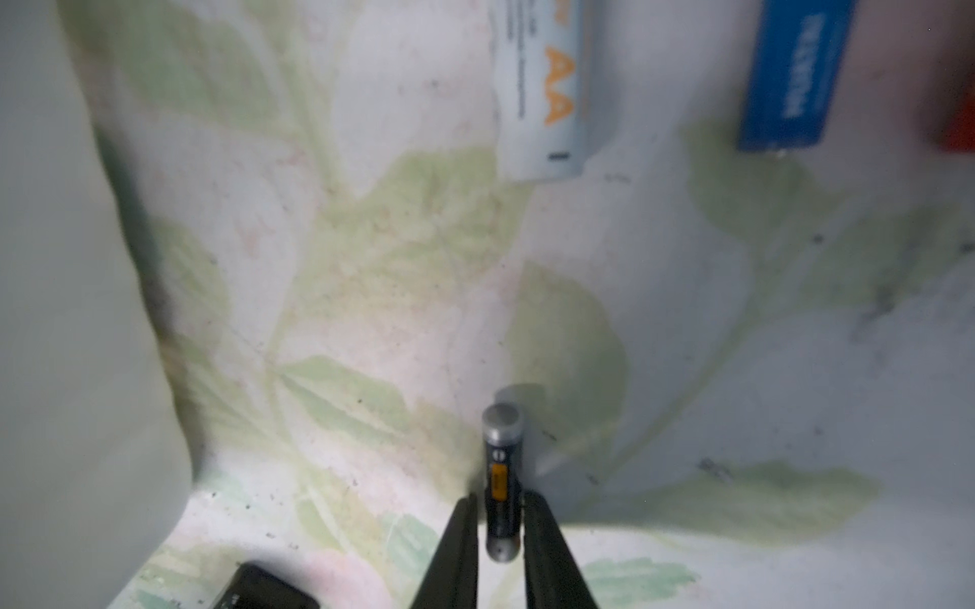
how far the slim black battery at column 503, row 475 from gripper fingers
Roughly 2.2 cm.
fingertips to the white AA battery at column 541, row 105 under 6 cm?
no
